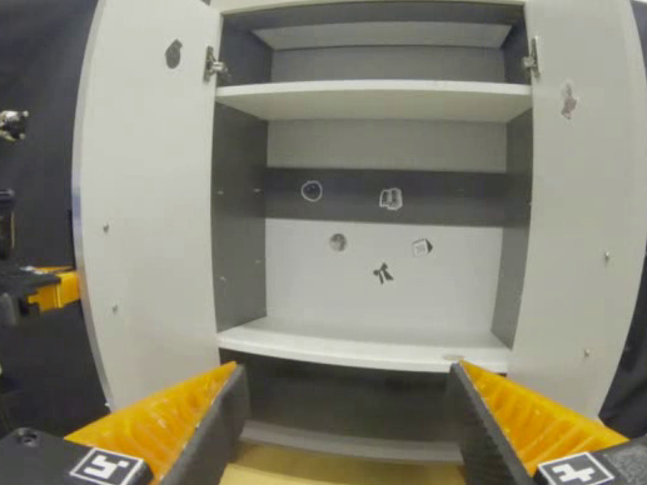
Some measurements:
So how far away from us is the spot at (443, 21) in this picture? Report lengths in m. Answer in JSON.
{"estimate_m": 0.469}
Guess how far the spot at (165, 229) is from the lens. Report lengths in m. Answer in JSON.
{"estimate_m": 0.436}
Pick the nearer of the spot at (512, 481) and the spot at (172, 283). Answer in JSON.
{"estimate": "spot at (512, 481)"}
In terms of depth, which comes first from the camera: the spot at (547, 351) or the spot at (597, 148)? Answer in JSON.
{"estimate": "spot at (597, 148)"}
